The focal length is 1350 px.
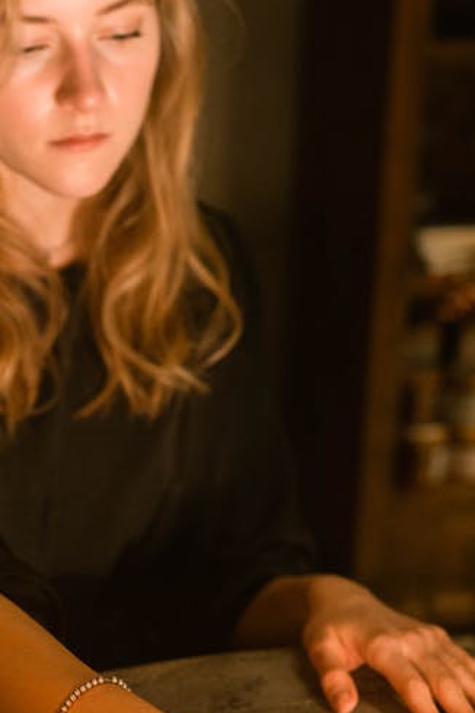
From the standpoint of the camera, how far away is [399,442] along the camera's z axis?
3.04 metres

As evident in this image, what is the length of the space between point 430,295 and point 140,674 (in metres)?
1.88

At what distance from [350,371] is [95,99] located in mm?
1632

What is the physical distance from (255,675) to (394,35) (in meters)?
1.74

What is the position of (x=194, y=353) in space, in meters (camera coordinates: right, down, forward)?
(-0.05, 0.00, 1.72)

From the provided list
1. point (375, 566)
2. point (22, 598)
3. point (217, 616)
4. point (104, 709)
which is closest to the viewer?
point (104, 709)

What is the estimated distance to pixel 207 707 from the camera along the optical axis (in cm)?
117

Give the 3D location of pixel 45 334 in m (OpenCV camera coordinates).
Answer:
(-0.23, -0.02, 1.60)

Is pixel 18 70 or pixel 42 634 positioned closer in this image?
pixel 42 634

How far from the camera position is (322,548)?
3.12 m

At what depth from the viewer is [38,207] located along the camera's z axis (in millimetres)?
1641

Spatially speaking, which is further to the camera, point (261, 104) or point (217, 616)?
point (261, 104)

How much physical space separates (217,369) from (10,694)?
2.53 ft

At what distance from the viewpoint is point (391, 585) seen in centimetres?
302

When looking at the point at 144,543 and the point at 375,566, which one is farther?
the point at 375,566

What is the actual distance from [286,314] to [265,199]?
0.90ft

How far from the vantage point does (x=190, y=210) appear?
173 centimetres

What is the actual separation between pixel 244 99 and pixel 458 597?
1.24 m

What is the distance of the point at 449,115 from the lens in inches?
129

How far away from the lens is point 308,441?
10.4 ft

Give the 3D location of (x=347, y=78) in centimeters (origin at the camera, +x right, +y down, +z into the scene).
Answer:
(23, -57, 290)

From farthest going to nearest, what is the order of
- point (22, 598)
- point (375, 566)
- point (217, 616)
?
point (375, 566) > point (217, 616) > point (22, 598)

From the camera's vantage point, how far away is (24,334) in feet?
5.12
